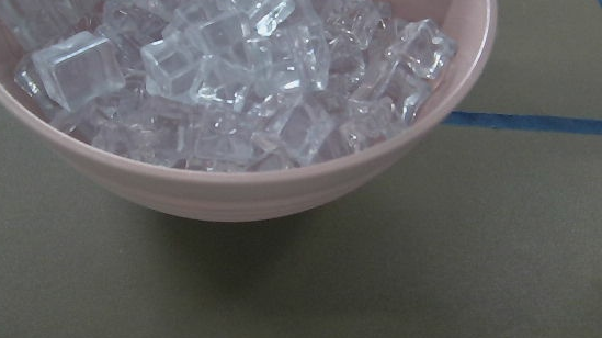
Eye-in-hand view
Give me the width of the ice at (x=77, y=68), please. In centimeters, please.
2.8 cm
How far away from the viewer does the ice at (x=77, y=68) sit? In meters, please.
0.184 m
